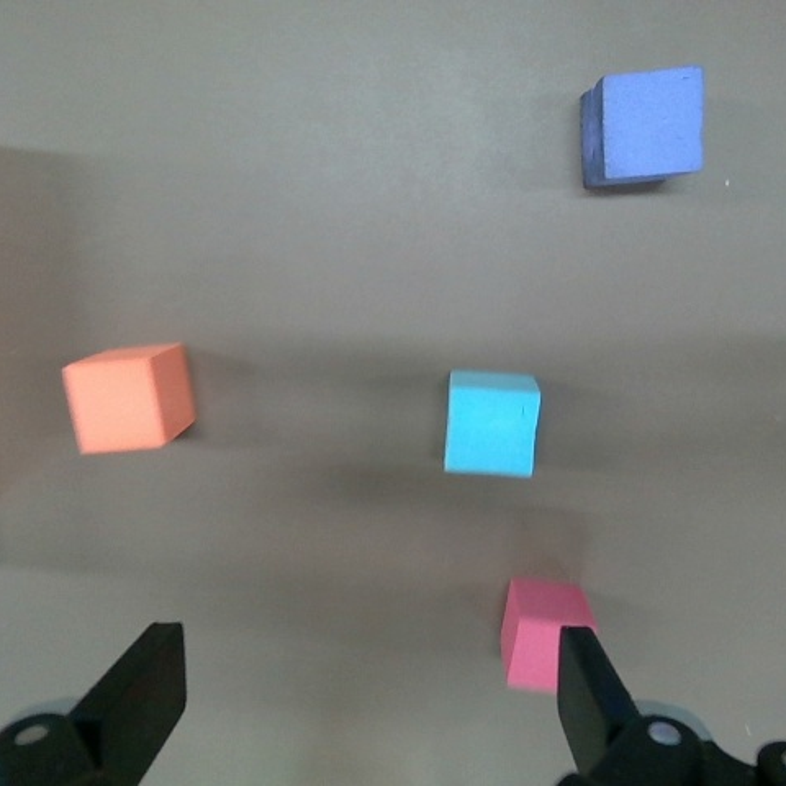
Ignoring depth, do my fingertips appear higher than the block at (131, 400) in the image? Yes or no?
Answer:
No.
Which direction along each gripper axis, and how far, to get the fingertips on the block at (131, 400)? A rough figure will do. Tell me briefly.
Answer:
Go 18 cm left, 4 cm up and 27 cm forward.
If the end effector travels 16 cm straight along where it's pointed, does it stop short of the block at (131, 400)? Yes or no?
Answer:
Yes
